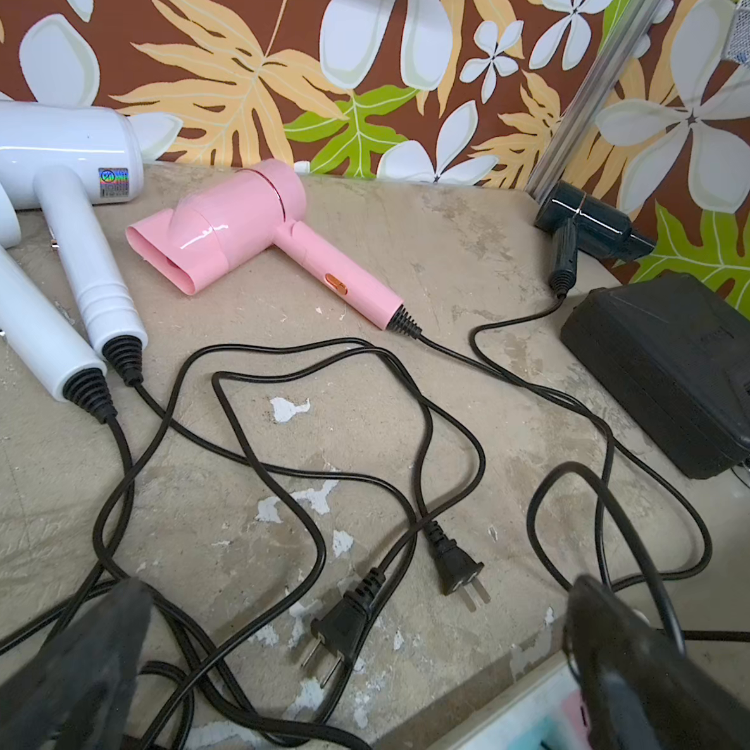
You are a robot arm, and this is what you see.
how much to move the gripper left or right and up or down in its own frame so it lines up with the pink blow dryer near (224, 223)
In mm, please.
The gripper should go 111 mm left and 27 mm up.

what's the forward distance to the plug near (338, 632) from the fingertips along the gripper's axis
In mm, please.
75 mm.

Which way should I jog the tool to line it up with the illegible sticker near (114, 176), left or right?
Left, as far as I can tell.

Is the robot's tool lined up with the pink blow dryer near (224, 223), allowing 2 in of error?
No

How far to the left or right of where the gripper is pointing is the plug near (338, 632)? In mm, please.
12 mm left, more or less.

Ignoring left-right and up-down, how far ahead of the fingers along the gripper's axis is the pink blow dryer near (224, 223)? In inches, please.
11.5 in forward.

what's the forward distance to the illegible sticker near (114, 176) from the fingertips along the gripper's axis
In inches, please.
About 13.1 in, forward only.

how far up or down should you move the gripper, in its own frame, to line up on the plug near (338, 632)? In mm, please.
The up/down move of the end effector in its own frame that lines it up with the plug near (338, 632) is 127 mm down.

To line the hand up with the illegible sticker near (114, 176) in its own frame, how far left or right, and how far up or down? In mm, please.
You'd move 212 mm left and 57 mm up.

